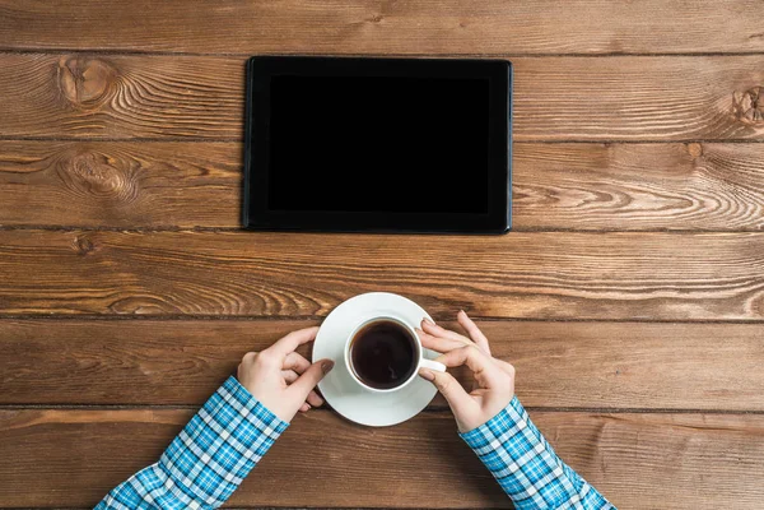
Not the pixel distance, the real one: how far is the black tablet frame seen at column 376, row 219 from the white saucer seen at column 343, row 380? A rough figure will do.
Answer: 164 millimetres
How far away does the white saucer sit from the point where this was shot? A rough figure will do.
Answer: 864 millimetres
I'd like the distance from the camera to the white coffee cup. A rough figure will do.
Answer: 810 millimetres
How far is the white coffee cup seen at column 417, row 355 located from the tablet seen at column 378, row 145? A rough figure will do.
Answer: 219 millimetres
